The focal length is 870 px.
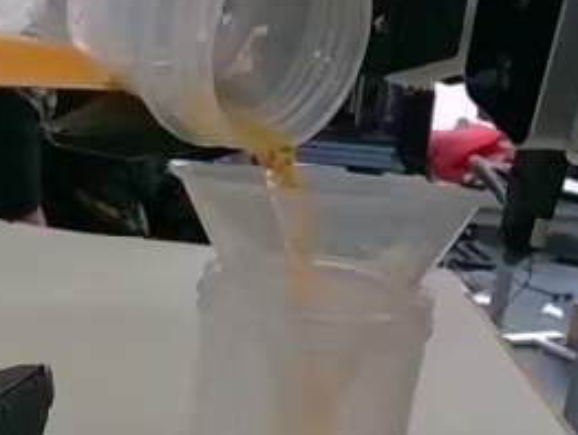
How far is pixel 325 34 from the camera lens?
174mm

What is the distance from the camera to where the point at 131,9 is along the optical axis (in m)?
0.165

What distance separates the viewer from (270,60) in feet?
0.557

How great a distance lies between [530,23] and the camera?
0.606 feet

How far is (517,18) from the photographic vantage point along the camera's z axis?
0.189 metres

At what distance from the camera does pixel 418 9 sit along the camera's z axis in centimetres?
20.7

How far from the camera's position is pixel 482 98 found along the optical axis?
0.685 feet

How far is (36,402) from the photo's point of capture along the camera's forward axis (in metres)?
0.095
